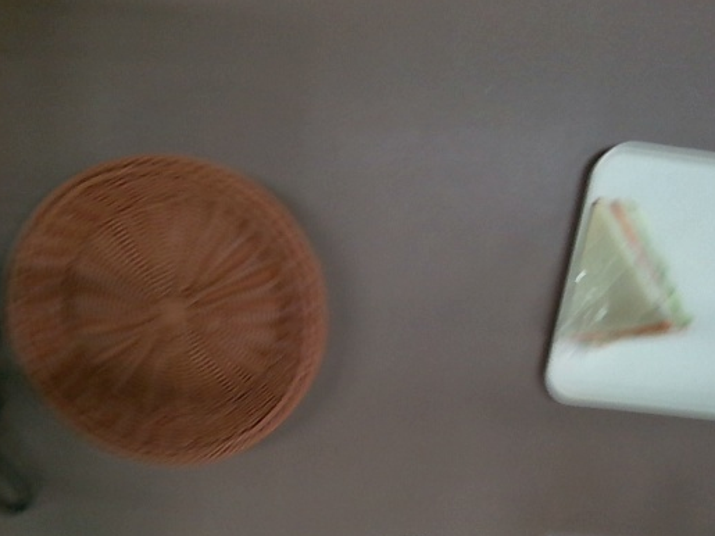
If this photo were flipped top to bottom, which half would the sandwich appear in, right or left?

right

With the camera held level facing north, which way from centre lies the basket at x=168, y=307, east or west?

west

